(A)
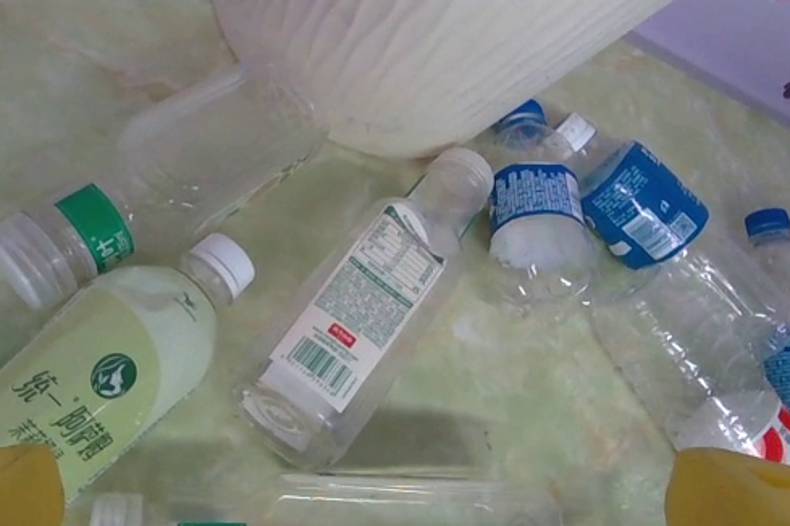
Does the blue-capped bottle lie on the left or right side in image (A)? right
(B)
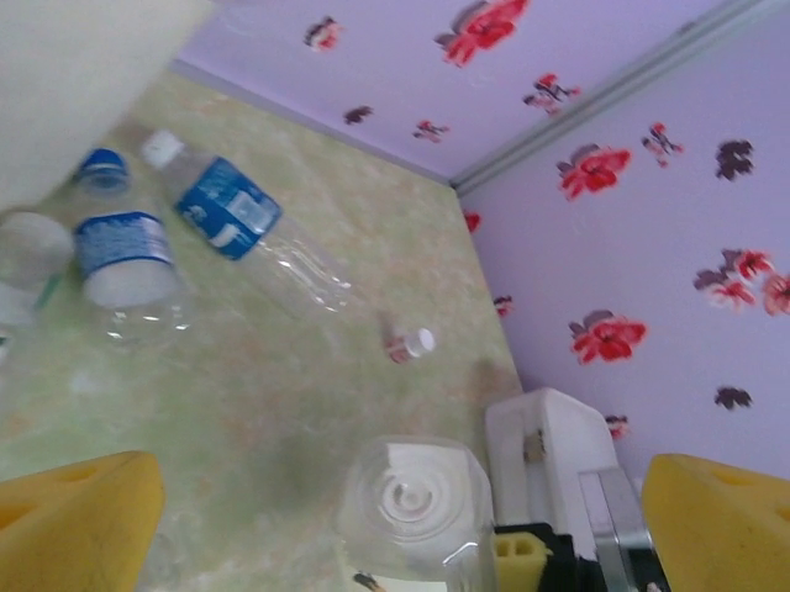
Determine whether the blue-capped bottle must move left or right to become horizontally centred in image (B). right
